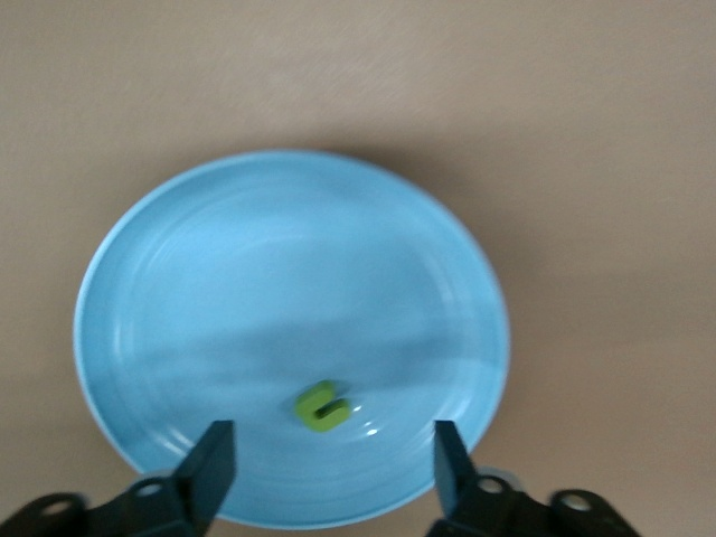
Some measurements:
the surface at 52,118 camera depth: 0.183 m.
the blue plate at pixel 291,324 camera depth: 0.215 m.
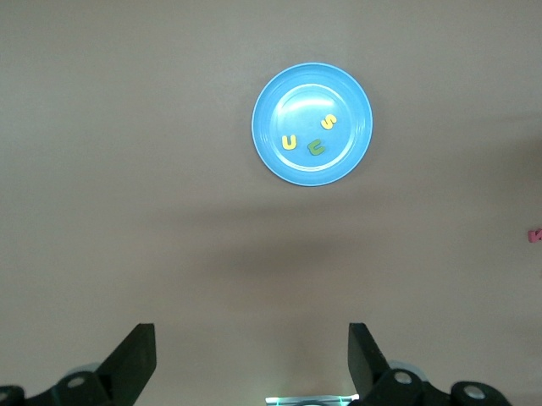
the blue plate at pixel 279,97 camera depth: 0.541 m.
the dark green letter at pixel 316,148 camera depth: 0.562 m.
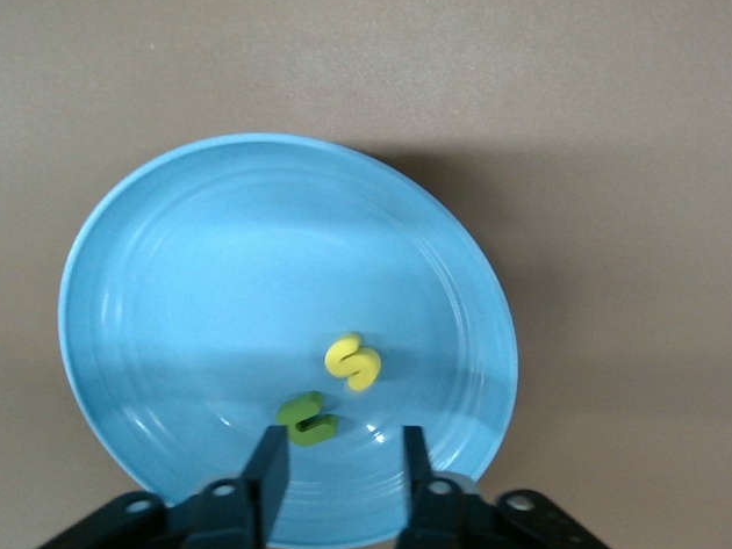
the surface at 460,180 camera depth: 0.184 m.
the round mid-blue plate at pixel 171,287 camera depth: 0.203 m.
